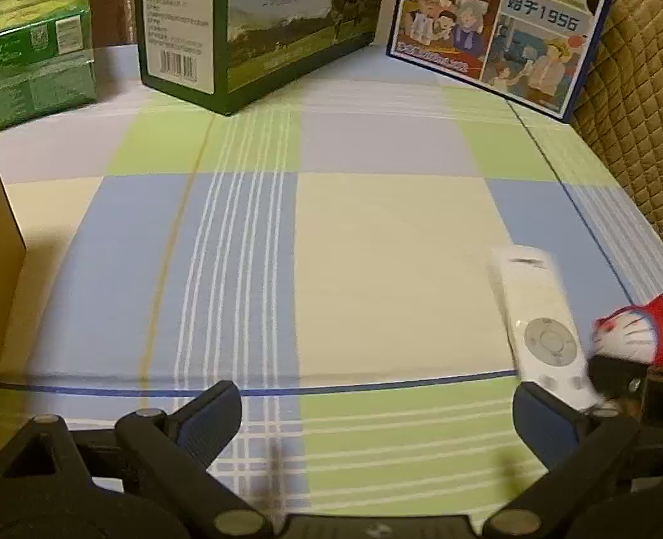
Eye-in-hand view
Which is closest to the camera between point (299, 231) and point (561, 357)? point (561, 357)
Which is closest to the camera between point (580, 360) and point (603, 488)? point (603, 488)
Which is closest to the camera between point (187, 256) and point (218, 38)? point (187, 256)
